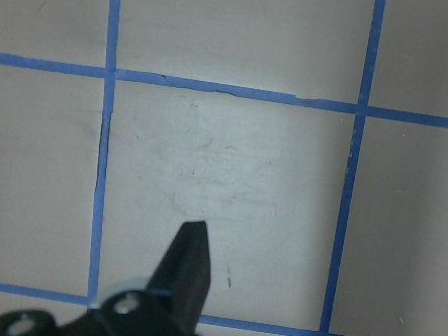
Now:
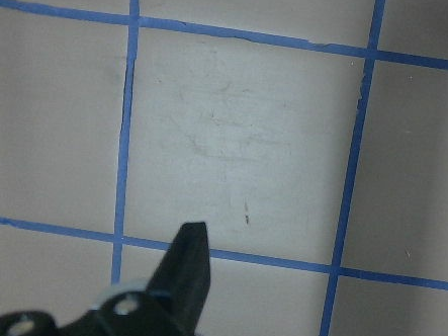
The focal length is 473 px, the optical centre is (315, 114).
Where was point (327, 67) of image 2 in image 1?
[315, 123]
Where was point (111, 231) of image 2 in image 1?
[85, 293]
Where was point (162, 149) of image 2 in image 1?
[139, 207]
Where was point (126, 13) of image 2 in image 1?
[102, 65]
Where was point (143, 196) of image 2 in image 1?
[118, 257]
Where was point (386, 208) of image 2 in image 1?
[378, 272]
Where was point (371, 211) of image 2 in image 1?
[361, 274]
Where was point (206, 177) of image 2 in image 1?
hidden
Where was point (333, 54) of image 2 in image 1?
[321, 110]
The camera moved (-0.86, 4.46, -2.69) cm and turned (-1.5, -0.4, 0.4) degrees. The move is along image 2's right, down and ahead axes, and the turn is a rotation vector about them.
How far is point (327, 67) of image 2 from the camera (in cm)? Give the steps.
In image 1: (315, 123)
Lens distortion: small
With the camera's turn undone = (315, 123) rotated by (1.5, 0.4, -0.4) degrees = (318, 111)
Parallax in y = 111 − 67 = 44 px
Pixels from centre = 111 − 114 = -3 px
Depth = (focal length × move down − pixels from centre × move ahead) / parallax = (473 × 4.46 − (-3) × (-2.69)) / 44 = (2109.58 − 8.07) / 44 = 2101.51 / 44 = 47.8 cm
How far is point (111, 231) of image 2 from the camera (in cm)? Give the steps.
In image 1: (85, 293)
Lens distortion: small
With the camera's turn undone = (85, 293) rotated by (1.5, 0.4, -0.4) degrees = (92, 280)
Parallax in y = 280 − 231 = 49 px
Pixels from centre = 280 − 114 = 166 px
Depth = (focal length × move down − pixels from centre × move ahead) / parallax = (473 × 4.46 − 166 × (-2.69)) / 49 = (2109.58 − (-446.54)) / 49 = 2556.12 / 49 = 52.2 cm
